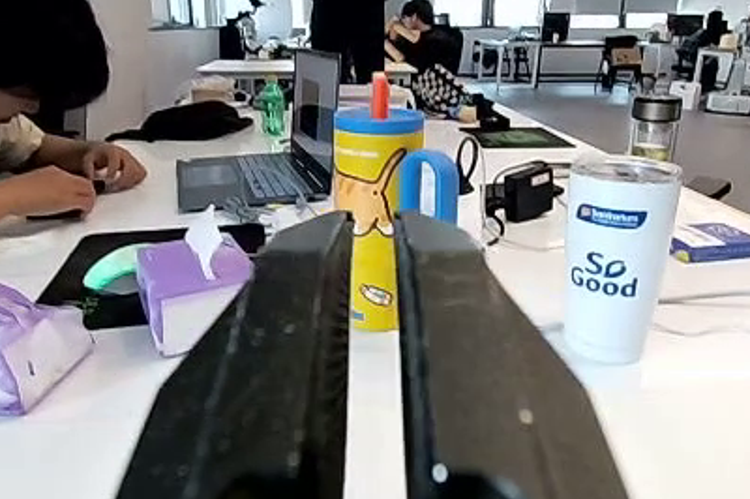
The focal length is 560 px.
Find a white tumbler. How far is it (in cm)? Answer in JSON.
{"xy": [621, 261], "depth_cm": 46.4}
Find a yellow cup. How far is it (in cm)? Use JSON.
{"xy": [372, 177], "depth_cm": 50.2}
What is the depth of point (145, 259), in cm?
54.8
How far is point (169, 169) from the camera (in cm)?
111.1
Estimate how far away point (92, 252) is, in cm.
71.0
